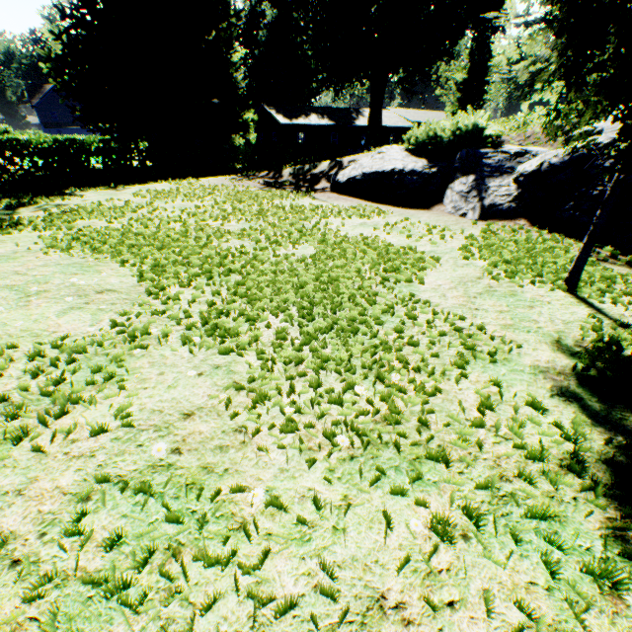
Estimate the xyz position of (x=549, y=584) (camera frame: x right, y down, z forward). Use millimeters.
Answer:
(1033, 1186, 1397)

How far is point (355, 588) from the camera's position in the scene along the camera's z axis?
1.37 metres

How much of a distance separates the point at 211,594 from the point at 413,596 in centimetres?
85

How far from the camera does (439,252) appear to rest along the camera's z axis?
17.5ft

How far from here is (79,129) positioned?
6912 cm

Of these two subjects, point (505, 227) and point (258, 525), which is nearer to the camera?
point (258, 525)

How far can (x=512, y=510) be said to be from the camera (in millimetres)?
1672

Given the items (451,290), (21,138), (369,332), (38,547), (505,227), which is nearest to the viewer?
(38,547)

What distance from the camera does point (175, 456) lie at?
1896 mm

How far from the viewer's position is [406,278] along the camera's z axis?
4188 mm

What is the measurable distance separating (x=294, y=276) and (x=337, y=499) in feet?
9.74

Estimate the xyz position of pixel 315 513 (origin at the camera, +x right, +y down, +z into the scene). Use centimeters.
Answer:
(0, 102, 164)

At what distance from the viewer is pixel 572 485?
5.79 ft

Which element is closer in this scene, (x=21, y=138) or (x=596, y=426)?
(x=596, y=426)

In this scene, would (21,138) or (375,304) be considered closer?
(375,304)

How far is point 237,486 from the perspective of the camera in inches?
67.0

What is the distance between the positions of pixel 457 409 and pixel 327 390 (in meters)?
0.95

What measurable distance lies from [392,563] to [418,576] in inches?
4.6

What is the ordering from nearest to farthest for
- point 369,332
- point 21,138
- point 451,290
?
point 369,332
point 451,290
point 21,138

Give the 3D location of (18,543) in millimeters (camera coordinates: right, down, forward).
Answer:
(-1367, 1045, 1451)

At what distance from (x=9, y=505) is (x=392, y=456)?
2.06 m

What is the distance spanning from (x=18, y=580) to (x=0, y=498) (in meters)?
0.52

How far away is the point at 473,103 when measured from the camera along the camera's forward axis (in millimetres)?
58562
